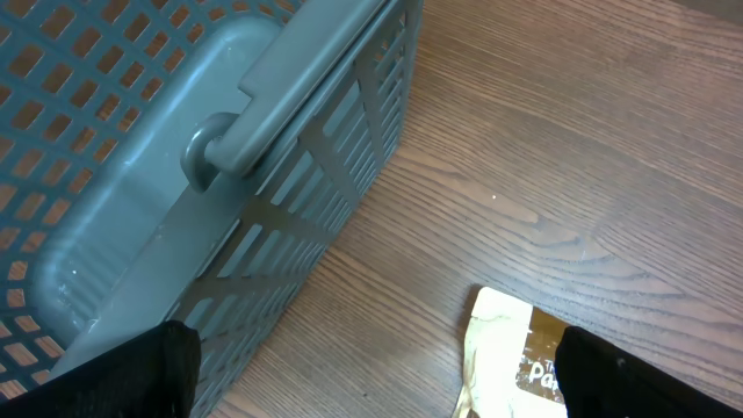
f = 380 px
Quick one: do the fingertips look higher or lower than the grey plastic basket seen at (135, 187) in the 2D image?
lower

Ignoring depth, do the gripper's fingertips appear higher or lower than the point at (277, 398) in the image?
higher

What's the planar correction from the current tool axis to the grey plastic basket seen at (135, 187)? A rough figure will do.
24 cm left, 7 cm down

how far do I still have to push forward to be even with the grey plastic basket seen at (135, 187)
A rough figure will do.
28 cm

